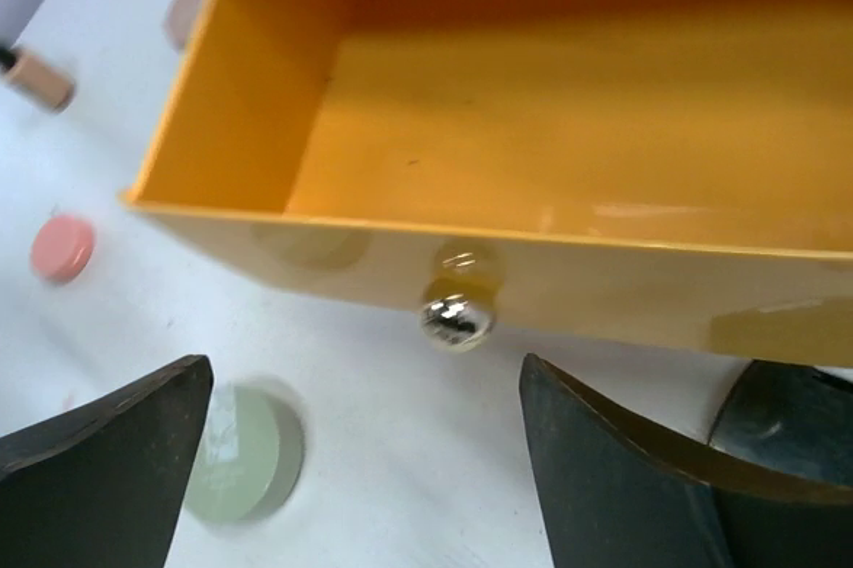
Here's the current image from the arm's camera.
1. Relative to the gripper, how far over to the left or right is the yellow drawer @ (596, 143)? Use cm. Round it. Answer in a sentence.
My estimate is 8 centimetres to the right.
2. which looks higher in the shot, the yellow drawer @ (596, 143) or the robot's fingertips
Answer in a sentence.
In the shot, the yellow drawer @ (596, 143) appears higher than the robot's fingertips.
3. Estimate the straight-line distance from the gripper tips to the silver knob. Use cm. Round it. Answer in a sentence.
It's 3 centimetres.
